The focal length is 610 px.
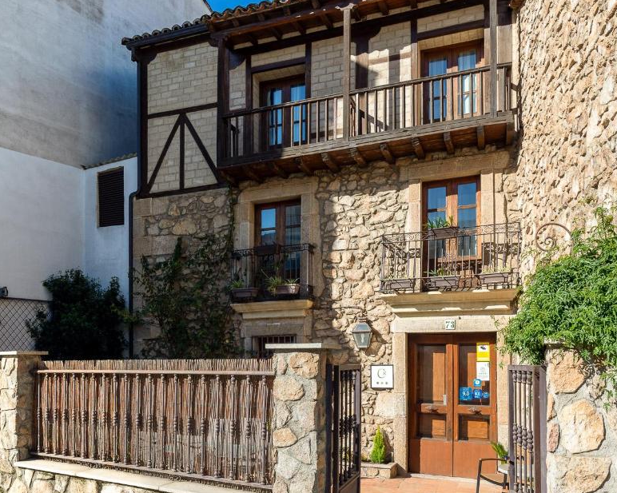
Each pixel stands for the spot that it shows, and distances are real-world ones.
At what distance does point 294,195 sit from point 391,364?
3072 mm

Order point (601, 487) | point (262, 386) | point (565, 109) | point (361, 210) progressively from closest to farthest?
point (601, 487) < point (262, 386) < point (565, 109) < point (361, 210)

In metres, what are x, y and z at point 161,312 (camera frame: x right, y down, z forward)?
(-2.47, 1.10, 10.06)

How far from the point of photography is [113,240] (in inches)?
443

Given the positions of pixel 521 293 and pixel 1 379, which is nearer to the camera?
pixel 1 379

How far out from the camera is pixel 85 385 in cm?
579

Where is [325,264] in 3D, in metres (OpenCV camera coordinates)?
(0.26, 0.27, 9.40)

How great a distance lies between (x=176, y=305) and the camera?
32.8 ft

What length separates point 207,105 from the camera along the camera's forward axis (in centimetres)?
1052

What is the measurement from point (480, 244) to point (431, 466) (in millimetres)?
3146

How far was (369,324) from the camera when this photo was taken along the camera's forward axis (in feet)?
29.4

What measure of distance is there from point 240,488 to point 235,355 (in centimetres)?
492

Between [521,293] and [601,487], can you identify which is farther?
[521,293]

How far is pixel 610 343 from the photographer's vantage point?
330 cm

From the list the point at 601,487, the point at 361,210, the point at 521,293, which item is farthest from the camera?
the point at 361,210

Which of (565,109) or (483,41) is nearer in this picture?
(565,109)

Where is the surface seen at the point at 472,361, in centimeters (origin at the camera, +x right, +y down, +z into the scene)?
(228, 160, 847)

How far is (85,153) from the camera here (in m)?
12.0

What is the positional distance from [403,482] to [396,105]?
5299mm

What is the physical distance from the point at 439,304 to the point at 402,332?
693 mm

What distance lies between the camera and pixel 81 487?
5460 millimetres

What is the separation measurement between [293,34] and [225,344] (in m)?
5.15

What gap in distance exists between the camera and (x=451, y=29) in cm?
899
